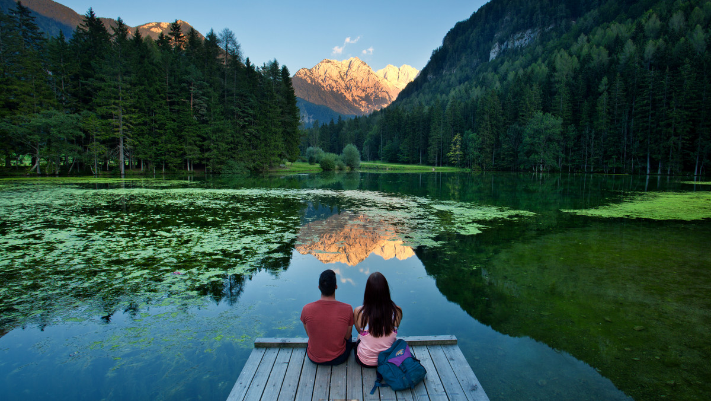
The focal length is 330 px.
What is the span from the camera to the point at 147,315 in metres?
5.89

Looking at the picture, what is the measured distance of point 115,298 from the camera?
6555 millimetres

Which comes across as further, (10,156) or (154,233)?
(10,156)

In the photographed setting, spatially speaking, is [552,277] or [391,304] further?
[552,277]

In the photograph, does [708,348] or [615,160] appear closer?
[708,348]

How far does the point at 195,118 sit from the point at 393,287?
4881 centimetres

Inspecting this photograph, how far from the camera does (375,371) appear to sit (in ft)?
12.4

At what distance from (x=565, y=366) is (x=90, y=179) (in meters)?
43.4

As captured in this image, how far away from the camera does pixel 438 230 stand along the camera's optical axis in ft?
42.7

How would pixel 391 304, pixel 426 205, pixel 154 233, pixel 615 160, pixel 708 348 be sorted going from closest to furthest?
pixel 391 304, pixel 708 348, pixel 154 233, pixel 426 205, pixel 615 160

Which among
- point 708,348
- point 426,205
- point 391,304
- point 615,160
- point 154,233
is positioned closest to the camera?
point 391,304

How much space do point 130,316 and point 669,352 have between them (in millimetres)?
8747

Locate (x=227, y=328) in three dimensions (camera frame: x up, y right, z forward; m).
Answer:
(-2.17, -2.18, 5.58)

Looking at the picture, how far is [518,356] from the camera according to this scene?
488 cm

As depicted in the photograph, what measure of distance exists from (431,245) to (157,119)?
47154 millimetres

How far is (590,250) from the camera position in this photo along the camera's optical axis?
10.3 m

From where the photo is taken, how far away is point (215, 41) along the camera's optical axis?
56.5 m

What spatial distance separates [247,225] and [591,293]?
11421mm

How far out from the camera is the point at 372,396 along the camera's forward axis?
11.1 ft

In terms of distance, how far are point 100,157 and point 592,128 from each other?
85.0 m

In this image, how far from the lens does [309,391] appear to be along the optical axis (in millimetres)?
3436

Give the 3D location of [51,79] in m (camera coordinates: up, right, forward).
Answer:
(15.15, -38.24, 41.28)

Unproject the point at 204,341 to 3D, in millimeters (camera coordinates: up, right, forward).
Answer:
(-2197, -2344, 5105)
